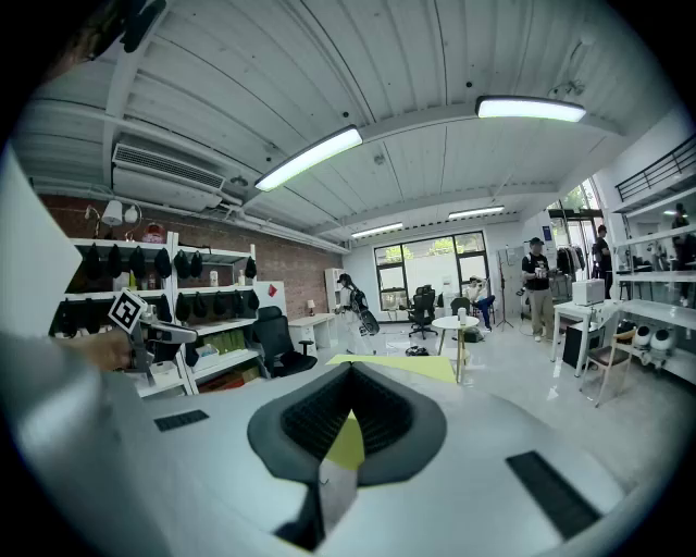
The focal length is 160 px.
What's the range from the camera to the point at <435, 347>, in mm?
3814 millimeters.
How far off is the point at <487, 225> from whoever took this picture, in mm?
5480 millimeters.
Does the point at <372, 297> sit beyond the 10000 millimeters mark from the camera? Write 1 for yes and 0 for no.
0
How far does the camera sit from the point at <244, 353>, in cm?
244.0 centimeters.
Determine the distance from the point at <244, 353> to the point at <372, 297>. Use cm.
589.8 centimeters.
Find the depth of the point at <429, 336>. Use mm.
4603 millimeters.
